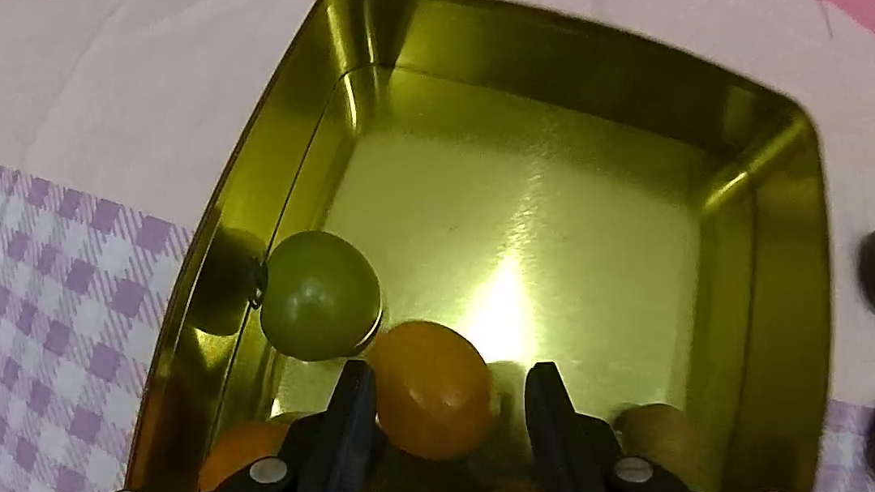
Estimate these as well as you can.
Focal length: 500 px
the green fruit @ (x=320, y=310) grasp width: 3.3 centimetres
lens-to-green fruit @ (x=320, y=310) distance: 13.2 centimetres
